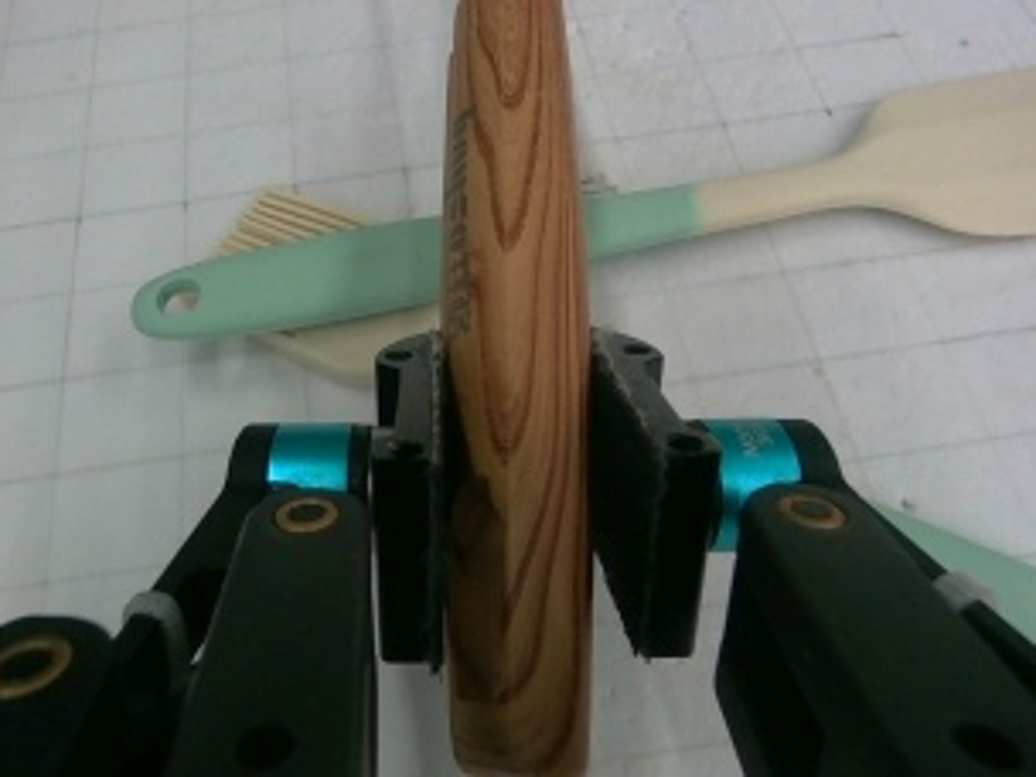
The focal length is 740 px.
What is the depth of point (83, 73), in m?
0.180
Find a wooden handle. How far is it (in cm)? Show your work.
Position in the image: (512, 287)
Opposite edges: (448, 366), (587, 366)
Span in pixels = 587 - 448 = 139 px
Actual span ≈ 1.6 cm
Distance from the camera = focal length × actual span / span in pixels = 740 × 1.6 / 139 = 8.5 cm
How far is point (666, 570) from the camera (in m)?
0.074
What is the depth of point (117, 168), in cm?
16.6
